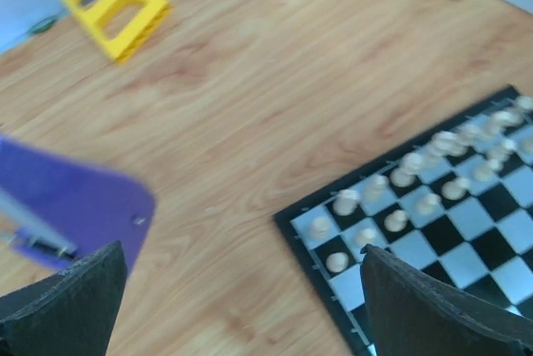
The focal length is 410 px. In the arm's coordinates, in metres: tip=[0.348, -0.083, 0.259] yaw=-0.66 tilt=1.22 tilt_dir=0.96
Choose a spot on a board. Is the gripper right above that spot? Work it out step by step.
Board: at (531, 244)
Spot straight below the gripper: (270, 310)
Error right in the image ≈ 0.235 m
Error up in the image ≈ 0.057 m
Image right, in the arm's axes = (cos(yaw), sin(yaw)) = (cos(-0.66), sin(-0.66)) = (0.790, -0.613)
Image up, in the arm's axes = (-sin(yaw), cos(yaw)) = (0.613, 0.790)
Move = error right × image right + error up × image up = 0.235 × (0.790, -0.613) + 0.057 × (0.613, 0.790) = (0.221, -0.099) m
New position = tip + move = (0.348, -0.083) + (0.221, -0.099) = (0.569, -0.182) m
Distance to move = √(0.221² + (-0.099)²) = 0.242 m
Lined up (within 0.02 m)? 0.242 ≥ 0.02, so no
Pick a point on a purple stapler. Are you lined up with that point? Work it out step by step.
Purple stapler: at (78, 206)
Spot straight below the gripper: (270, 310)
Error right in the image ≈ -0.137 m
Error up in the image ≈ 0.064 m
Image right, in the arm's axes = (cos(yaw), sin(yaw)) = (cos(-0.66), sin(-0.66)) = (0.790, -0.613)
Image up, in the arm's axes = (-sin(yaw), cos(yaw)) = (0.613, 0.790)
Move = error right × image right + error up × image up = -0.137 × (0.790, -0.613) + 0.064 × (0.613, 0.790) = (-0.069, 0.135) m
New position = tip + move = (0.348, -0.083) + (-0.069, 0.135) = (0.279, 0.052) m
Distance to move = √((-0.069)² + 0.135²) = 0.152 m
Lined up (within 0.02 m)? 0.152 ≥ 0.02, so no
